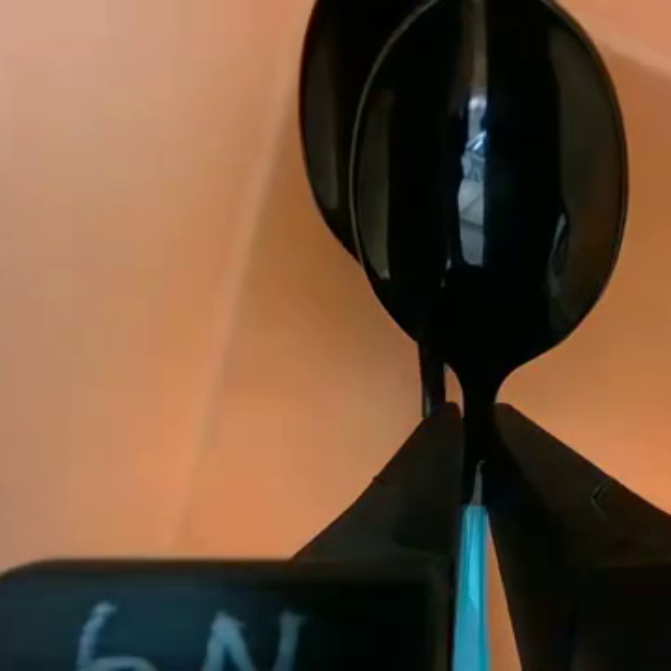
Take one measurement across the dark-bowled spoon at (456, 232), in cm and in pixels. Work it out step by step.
True size ~ 4.1 cm
Opposite edges: (356, 232), (621, 232)
Size in the image = 621 - 356 = 265 px
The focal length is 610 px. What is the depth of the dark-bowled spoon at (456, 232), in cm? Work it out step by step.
Distance = focal length * true size / size in the image = 610 * 4.1 / 265 = 9.4 cm
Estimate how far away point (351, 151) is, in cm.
9.2
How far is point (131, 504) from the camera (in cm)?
14.1
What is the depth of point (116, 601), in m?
0.033
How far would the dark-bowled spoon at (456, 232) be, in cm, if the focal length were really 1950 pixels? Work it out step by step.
Distance = focal length * true size / size in the image = 1950 * 4.1 / 265 = 30.2 cm
